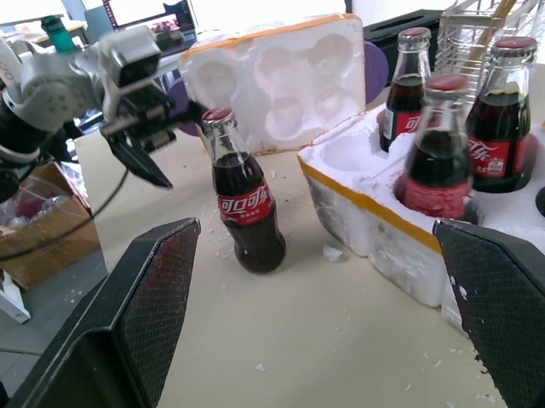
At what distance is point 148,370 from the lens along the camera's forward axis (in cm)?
6.6

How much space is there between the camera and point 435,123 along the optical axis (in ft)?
0.764

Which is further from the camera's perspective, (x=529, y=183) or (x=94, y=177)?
(x=94, y=177)

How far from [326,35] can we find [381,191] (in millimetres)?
283

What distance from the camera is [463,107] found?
9.03 inches

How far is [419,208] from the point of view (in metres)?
0.263

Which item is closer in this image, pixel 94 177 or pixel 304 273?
pixel 304 273

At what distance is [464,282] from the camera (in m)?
0.087

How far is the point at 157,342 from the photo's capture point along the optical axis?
2.75 inches

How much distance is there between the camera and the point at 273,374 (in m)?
0.282

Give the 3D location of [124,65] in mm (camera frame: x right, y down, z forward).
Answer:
(-118, -114, 276)

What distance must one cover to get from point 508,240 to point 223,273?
1.075ft

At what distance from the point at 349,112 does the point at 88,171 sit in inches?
19.34

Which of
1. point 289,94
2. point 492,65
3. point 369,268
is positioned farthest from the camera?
point 289,94

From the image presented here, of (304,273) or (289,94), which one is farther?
(289,94)

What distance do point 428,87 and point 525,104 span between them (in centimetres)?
8.9

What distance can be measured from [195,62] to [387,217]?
0.340 metres

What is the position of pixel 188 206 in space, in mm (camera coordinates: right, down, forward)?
(-115, 5, 487)

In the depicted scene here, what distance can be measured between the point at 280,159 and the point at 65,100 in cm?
31.1

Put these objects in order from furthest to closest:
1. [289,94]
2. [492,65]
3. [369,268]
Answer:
[289,94] > [369,268] > [492,65]

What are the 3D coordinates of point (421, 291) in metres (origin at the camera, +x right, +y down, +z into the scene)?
(0.131, 0.076, 0.284)

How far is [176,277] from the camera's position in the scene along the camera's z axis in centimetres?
8.2

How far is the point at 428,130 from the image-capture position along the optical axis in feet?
0.780
